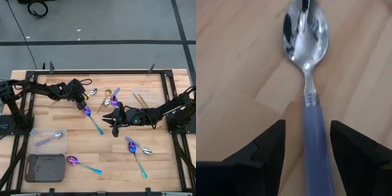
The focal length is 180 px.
- State the distance between the gripper fingertips and the lavender handle at (316,144).
- 1 cm
